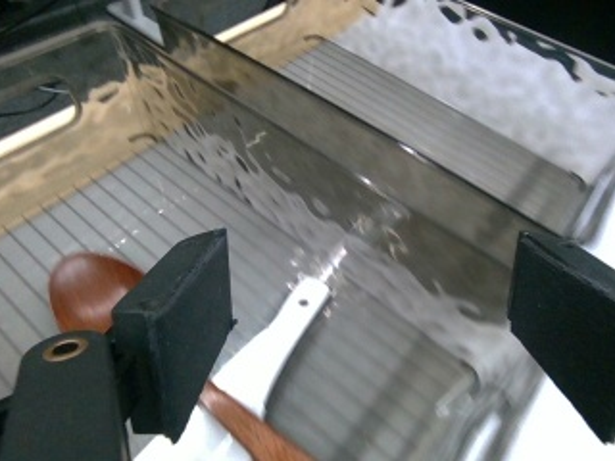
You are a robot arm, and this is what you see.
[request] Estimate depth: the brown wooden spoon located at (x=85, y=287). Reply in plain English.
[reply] I'd estimate 7.5 inches.
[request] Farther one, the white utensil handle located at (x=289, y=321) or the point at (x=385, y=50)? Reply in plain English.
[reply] It's the point at (x=385, y=50).
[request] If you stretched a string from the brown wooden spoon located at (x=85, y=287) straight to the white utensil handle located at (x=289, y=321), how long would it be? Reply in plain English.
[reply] Somewhere around 3.6 inches.
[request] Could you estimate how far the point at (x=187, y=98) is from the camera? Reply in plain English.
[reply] The point at (x=187, y=98) sits about 8.8 inches away.
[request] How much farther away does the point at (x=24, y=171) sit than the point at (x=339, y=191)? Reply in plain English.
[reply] Around 2.0 inches deeper.
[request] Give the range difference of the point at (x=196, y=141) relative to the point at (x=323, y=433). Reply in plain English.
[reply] I'd say 2.6 inches.
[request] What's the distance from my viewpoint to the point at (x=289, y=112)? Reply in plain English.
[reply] Approximately 8.5 inches.
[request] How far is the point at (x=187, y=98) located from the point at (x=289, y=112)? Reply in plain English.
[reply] It's about 2.2 inches.
